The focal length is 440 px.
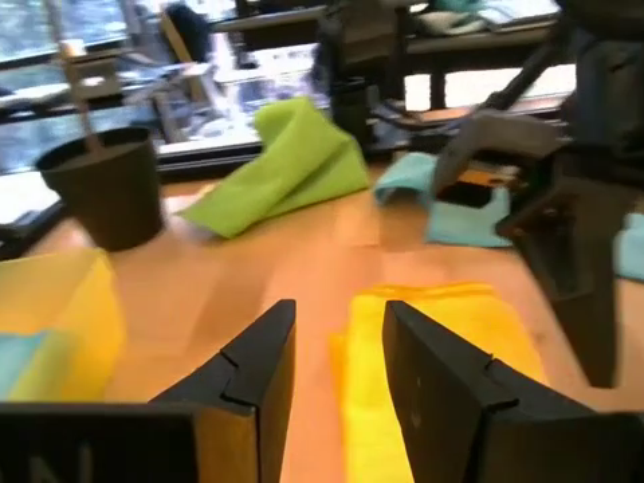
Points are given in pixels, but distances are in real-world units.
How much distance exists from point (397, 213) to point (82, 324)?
285 mm

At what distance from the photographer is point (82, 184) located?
1.249ft

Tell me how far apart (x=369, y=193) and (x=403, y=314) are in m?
0.38

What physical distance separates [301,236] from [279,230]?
0.03 meters

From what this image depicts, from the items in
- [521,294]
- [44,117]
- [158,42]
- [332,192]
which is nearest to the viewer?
[521,294]

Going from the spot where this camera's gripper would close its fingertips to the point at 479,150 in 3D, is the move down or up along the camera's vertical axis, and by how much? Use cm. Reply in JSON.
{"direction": "up", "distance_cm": 5.6}

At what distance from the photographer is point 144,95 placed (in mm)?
1810

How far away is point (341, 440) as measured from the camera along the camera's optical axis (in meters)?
0.23

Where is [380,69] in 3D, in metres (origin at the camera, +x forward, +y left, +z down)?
(0.495, -0.065, -0.195)

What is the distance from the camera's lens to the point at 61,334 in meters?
0.24

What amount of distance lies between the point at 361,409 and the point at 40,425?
0.21 metres

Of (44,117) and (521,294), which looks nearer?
(521,294)

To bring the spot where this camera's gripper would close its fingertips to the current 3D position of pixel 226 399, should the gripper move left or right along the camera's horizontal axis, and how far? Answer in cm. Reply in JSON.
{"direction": "left", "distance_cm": 1.8}

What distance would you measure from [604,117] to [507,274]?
14.8cm

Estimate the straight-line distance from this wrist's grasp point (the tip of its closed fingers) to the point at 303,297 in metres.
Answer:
0.23

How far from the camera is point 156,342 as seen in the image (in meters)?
0.31

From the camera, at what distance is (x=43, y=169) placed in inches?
16.18

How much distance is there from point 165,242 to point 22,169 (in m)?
3.72

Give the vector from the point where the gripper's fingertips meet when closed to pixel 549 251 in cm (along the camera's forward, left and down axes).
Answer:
(9.3, -9.9, -1.5)

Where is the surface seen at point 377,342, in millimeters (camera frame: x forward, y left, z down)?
(257, -32, 60)

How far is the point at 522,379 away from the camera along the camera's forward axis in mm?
66

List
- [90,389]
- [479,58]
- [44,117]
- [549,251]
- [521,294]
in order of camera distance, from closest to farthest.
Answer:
[549,251], [90,389], [521,294], [479,58], [44,117]

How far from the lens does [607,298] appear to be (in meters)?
0.18

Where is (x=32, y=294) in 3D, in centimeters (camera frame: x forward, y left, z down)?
(30.4, 21.1, 3.9)

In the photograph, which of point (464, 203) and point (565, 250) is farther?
point (464, 203)

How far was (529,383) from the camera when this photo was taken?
0.07 metres

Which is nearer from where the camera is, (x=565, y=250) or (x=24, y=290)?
(x=565, y=250)
